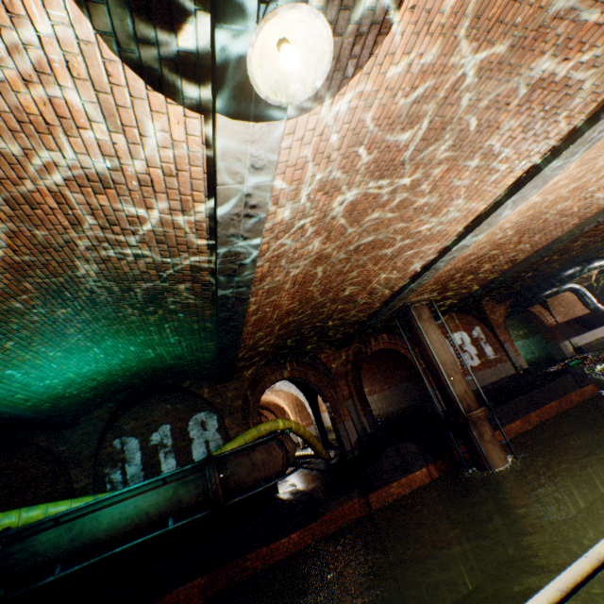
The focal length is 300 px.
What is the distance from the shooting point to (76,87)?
6.97ft

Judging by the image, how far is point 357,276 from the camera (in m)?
7.35

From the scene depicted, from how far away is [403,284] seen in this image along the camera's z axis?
816cm

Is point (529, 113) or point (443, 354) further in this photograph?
point (443, 354)

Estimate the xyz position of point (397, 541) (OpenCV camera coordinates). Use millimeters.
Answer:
(3028, 7563, 9547)

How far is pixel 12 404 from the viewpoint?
6617 mm

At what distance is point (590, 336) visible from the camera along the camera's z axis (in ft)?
62.2

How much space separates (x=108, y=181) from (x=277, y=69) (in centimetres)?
202

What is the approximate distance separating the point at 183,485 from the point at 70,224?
664 cm

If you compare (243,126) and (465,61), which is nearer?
(243,126)

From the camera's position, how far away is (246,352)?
30.9 ft

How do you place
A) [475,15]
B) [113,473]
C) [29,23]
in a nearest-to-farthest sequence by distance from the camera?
[29,23]
[475,15]
[113,473]

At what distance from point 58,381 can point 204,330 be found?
3617 millimetres

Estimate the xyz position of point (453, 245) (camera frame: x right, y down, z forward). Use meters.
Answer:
(3.25, -1.21, 6.48)

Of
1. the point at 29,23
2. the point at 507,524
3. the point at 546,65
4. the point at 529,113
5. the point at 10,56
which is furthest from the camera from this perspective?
the point at 507,524

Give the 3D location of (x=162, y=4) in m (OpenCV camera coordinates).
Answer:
(-0.82, -1.76, 1.79)

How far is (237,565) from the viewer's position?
8359 mm

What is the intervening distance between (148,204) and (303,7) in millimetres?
2394

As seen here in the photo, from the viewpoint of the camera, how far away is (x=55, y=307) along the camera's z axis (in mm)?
4539

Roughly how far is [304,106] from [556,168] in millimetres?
4557

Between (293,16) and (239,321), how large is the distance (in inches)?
203

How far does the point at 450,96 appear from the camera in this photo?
345cm

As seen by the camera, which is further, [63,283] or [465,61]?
[63,283]
